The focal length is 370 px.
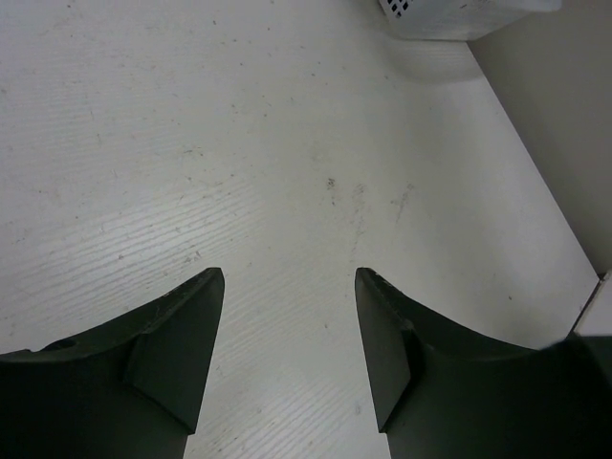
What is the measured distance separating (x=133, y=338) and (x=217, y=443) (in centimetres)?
15.6

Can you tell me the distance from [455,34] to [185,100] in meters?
0.399

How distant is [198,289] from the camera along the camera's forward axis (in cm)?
11.8

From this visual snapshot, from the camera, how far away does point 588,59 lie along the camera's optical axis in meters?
0.492

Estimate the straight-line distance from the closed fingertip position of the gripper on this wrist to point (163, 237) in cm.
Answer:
10.7

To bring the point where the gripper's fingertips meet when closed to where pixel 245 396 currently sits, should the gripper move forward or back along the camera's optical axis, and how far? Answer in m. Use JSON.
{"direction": "forward", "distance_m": 0.070}

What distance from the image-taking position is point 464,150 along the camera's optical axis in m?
0.439

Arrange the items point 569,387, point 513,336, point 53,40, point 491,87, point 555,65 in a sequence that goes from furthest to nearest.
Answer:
point 491,87 > point 555,65 > point 513,336 > point 53,40 > point 569,387

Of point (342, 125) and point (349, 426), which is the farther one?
point (342, 125)

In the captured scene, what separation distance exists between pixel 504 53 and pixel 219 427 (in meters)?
0.630

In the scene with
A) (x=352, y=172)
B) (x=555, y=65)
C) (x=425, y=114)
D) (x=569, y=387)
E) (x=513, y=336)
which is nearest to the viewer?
(x=569, y=387)

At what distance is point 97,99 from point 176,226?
0.303 ft

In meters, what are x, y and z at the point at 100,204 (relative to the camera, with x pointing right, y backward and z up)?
(-0.113, -0.211, 0.017)

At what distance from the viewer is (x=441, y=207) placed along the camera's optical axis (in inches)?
14.92

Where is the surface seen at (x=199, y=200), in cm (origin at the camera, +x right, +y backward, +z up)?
(-6.5, -24.3, 2.2)

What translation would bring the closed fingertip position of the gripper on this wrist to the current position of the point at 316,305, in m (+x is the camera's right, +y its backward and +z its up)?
(0.018, -0.116, -0.034)

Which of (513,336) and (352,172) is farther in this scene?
(513,336)

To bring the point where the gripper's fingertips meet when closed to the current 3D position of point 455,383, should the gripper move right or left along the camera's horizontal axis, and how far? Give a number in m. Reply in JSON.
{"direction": "right", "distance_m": 0.028}

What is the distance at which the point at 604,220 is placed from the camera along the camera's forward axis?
537 millimetres

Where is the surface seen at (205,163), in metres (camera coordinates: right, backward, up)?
(-0.064, -0.253, 0.048)

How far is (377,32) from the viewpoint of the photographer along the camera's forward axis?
16.53 inches

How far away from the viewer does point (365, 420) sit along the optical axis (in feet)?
0.844

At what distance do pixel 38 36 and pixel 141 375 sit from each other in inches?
9.51

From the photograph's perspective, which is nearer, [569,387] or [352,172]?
[569,387]

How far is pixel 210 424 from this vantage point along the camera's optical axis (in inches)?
8.08

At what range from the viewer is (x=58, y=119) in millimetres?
213

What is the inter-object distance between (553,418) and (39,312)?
210mm
